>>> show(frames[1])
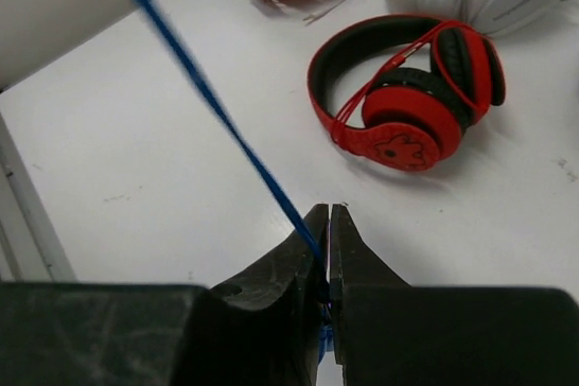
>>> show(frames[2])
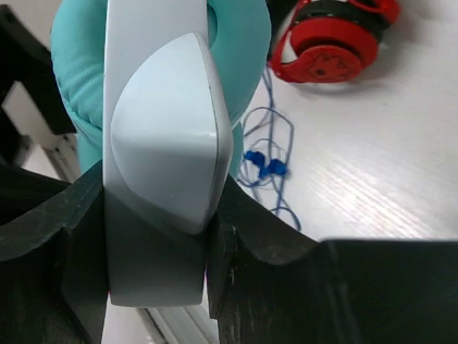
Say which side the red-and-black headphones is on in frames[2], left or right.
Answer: Right.
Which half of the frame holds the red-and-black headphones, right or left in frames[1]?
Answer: Right.
